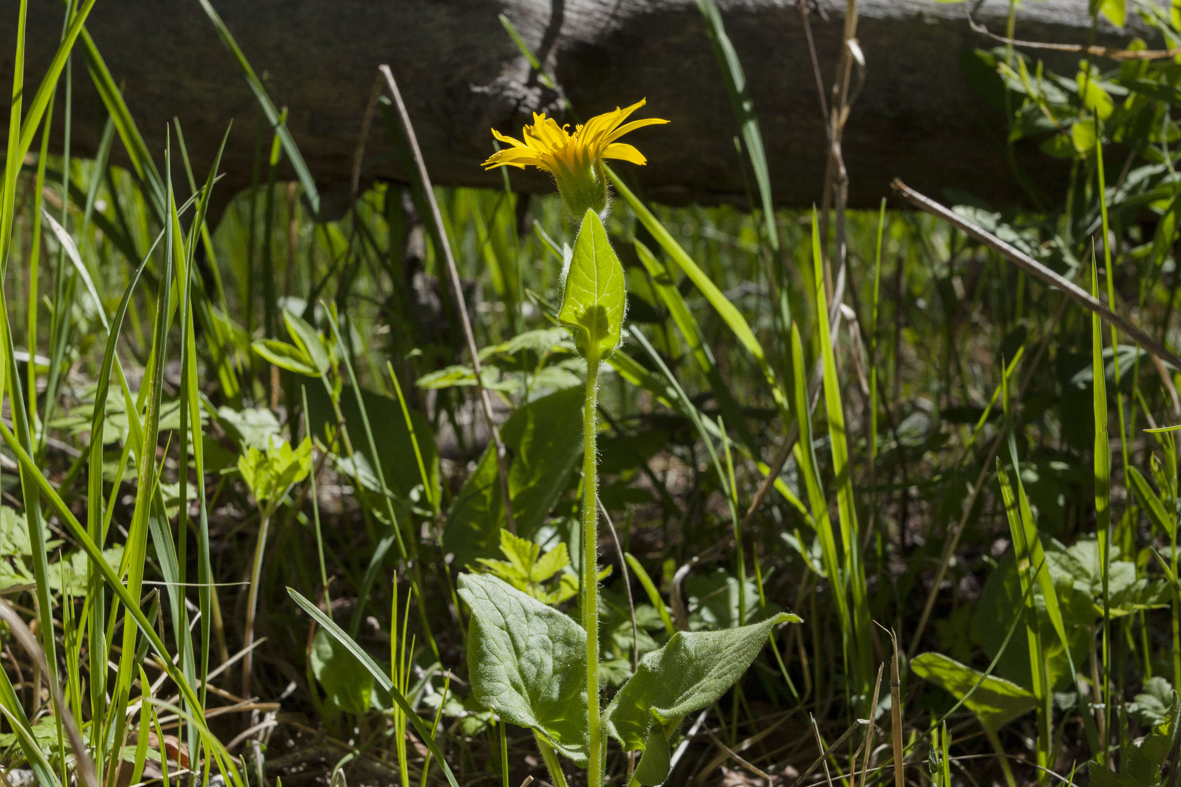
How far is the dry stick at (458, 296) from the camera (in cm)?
94.0
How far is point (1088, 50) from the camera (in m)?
0.96
